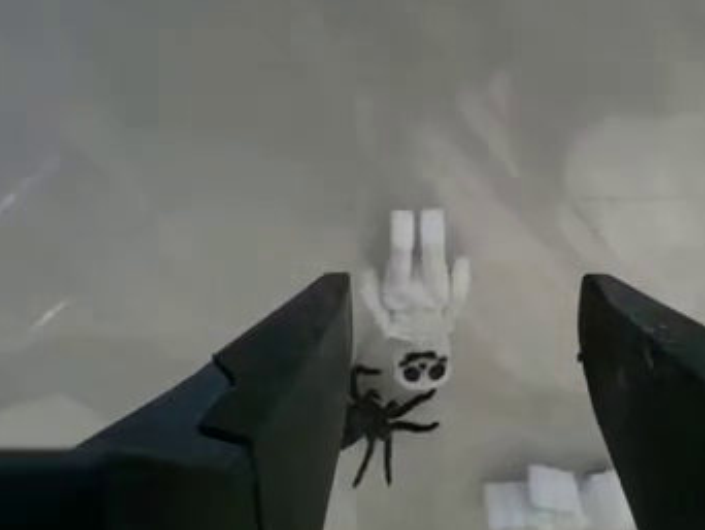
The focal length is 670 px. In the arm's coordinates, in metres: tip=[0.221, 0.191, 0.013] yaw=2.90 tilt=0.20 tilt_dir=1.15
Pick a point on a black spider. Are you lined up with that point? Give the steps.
Black spider: at (370, 417)
Where the gripper would land: (479, 253)
Gap right in the image ≈ -0.021 m
Gap up in the image ≈ -0.040 m
Image right, in the arm's axes = (cos(yaw), sin(yaw)) = (cos(2.90), sin(2.90)) = (-0.971, 0.239)
Image up, in the arm's axes = (-sin(yaw), cos(yaw)) = (-0.239, -0.971)
Move = gap right * image right + gap up * image up = -0.021 * (-0.971, 0.239) + (-0.040) * (-0.239, -0.971) = (0.030, 0.034) m
Target = tip + move = (0.221, 0.191) + (0.030, 0.034) = (0.251, 0.225) m
Length of the move = sqrt(0.030^2 + 0.034^2) = 0.045 m
Lined up (within 0.02 m)? 0.045 >= 0.02, so no
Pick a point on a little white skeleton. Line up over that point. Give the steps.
Little white skeleton: at (415, 297)
Where the gripper would land: (479, 253)
Gap right in the image ≈ -0.012 m
Gap up in the image ≈ -0.009 m
Image right, in the arm's axes = (cos(yaw), sin(yaw)) = (cos(2.90), sin(2.90)) = (-0.971, 0.239)
Image up, in the arm's axes = (-sin(yaw), cos(yaw)) = (-0.239, -0.971)
Move = gap right * image right + gap up * image up = -0.012 * (-0.971, 0.239) + (-0.009) * (-0.239, -0.971) = (0.014, 0.006) m
Target = tip + move = (0.221, 0.191) + (0.014, 0.006) = (0.235, 0.197) m
Length of the move = sqrt(0.014^2 + 0.006^2) = 0.015 m
Already lined up (within 0.02 m)? 0.015 < 0.02, so yes
